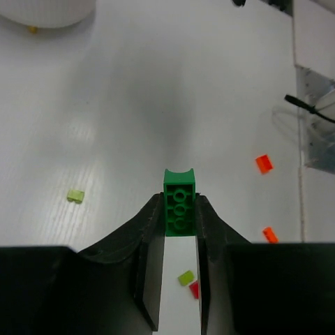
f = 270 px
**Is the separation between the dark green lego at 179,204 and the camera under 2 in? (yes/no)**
No.

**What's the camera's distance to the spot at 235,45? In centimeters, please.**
45.6 cm.

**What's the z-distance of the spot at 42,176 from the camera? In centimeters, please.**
29.8 cm.

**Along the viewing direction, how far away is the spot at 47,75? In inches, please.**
13.1 in.

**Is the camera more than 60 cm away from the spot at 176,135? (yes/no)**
No.

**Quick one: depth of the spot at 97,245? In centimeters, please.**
8.3 cm.

